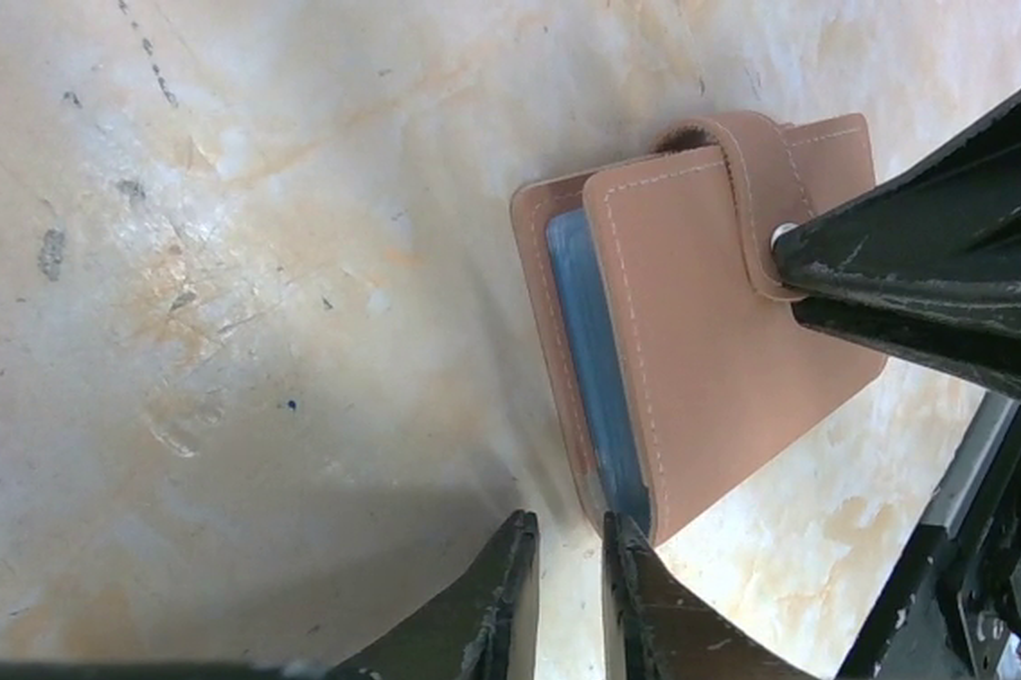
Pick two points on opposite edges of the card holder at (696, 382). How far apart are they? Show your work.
Actual span: about 7.6 cm
Edges: (677, 127), (759, 466)
Apparent span = sqrt((759 - 677)^2 + (466 - 127)^2) = 349 px
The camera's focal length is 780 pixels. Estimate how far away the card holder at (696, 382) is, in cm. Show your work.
Depth = focal length * actual span / apparent span = 780 * 7.6 / 349 = 17.0 cm
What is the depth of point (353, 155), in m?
0.122
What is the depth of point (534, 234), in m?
0.148
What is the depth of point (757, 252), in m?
0.160
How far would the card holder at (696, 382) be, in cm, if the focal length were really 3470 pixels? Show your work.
Depth = focal length * actual span / apparent span = 3470 * 7.6 / 349 = 75.6 cm
